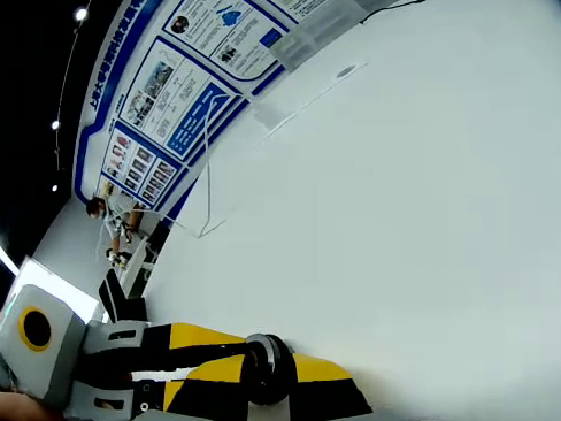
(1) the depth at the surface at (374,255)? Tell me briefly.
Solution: Along the camera's viewing axis, the surface at (374,255) is 12.7 centimetres out.
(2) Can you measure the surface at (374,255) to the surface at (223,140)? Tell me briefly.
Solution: The distance separating the surface at (374,255) and the surface at (223,140) is roughly 103.7 centimetres.
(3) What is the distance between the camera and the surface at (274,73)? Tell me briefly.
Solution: The camera sees the surface at (274,73) at a depth of 193.3 centimetres.
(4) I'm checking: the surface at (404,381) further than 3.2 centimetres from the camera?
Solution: yes
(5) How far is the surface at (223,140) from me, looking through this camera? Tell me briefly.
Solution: Looking through the camera, the surface at (223,140) is about 105.6 centimetres away.
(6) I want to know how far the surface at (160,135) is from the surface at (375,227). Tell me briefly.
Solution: distance from the surface at (160,135) to the surface at (375,227) is roughly 289.2 centimetres
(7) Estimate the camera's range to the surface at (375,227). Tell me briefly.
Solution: The estimated depth of the surface at (375,227) from the camera is 13.9 centimetres.
